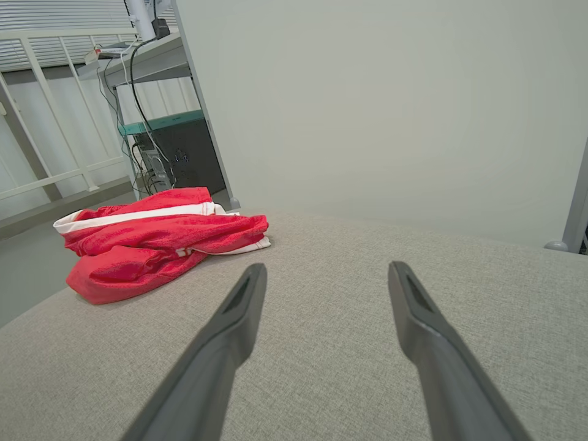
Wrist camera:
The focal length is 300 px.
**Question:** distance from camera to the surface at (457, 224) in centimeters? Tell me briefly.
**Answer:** About 63.9 cm.

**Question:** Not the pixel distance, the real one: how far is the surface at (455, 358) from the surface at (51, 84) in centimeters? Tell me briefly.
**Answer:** Approximately 296.5 cm.

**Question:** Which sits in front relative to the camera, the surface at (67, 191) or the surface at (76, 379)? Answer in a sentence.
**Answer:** The surface at (76, 379) is the nearer one.

